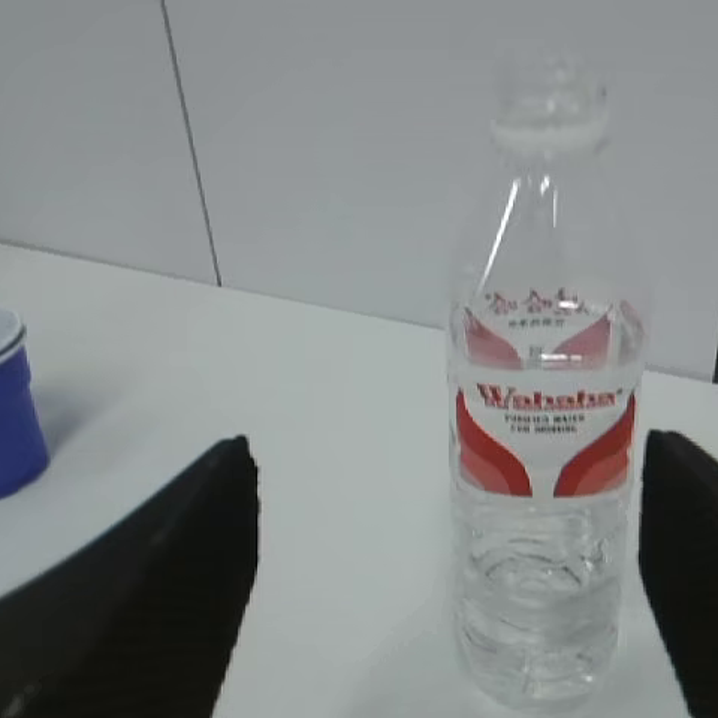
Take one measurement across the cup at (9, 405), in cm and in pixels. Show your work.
Physical span ≈ 9.8 cm
Edges: (9, 311), (9, 494)
Apparent span = 494 − 311 = 183 px
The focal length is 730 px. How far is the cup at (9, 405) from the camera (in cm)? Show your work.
Distance from the camera = focal length × physical span / apparent span = 730 × 9.8 / 183 = 39.1 cm
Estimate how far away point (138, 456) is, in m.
0.42
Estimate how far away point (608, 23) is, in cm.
39.5
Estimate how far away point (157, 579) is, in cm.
8.2
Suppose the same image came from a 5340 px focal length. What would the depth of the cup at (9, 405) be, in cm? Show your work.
Distance from the camera = focal length × physical span / apparent span = 5340 × 9.8 / 183 = 286.0 cm
